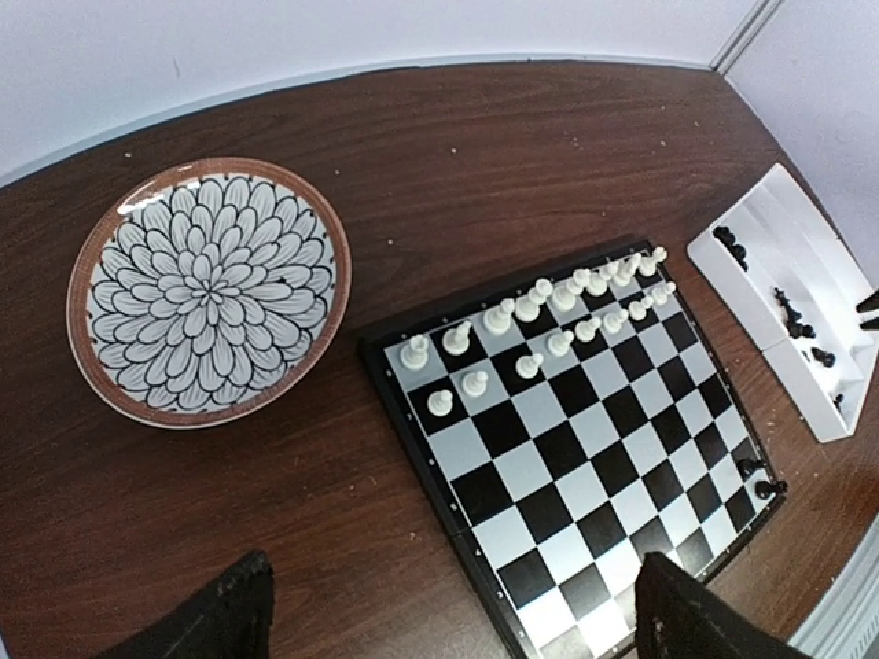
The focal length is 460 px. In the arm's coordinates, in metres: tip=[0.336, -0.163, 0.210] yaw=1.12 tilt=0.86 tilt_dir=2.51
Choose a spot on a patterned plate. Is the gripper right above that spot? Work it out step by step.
Patterned plate: pixel (206, 287)
Spot straight below the gripper: (390, 553)
Offset right in the picture ≈ -0.145 m
Offset up in the picture ≈ 0.166 m
Picture right, in the arm's axes = (cos(yaw), sin(yaw)) = (cos(1.12), sin(1.12)) = (0.436, 0.900)
Picture up, in the arm's axes = (-sin(yaw), cos(yaw)) = (-0.900, 0.436)
Move = offset right · picture right + offset up · picture up = -0.145 · (0.436, 0.900) + 0.166 · (-0.900, 0.436) = (-0.213, -0.058) m
New position = tip + move = (0.336, -0.163) + (-0.213, -0.058) = (0.123, -0.221) m
Length of the move = √((-0.213)² + (-0.058)²) = 0.221 m
Lined up (within 0.02 m)? 0.221 ≥ 0.02, so no
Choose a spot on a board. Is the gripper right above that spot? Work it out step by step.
Board: pixel (577, 412)
Spot straight below the gripper: (390, 553)
Offset right in the picture ≈ 0.125 m
Offset up in the picture ≈ 0.097 m
Picture right, in the arm's axes = (cos(yaw), sin(yaw)) = (cos(1.12), sin(1.12)) = (0.436, 0.900)
Picture up, in the arm's axes = (-sin(yaw), cos(yaw)) = (-0.900, 0.436)
Move = offset right · picture right + offset up · picture up = 0.125 · (0.436, 0.900) + 0.097 · (-0.900, 0.436) = (-0.033, 0.155) m
New position = tip + move = (0.336, -0.163) + (-0.033, 0.155) = (0.303, -0.008) m
Length of the move = √((-0.033)² + 0.155²) = 0.158 m
Lined up (within 0.02 m)? 0.158 ≥ 0.02, so no
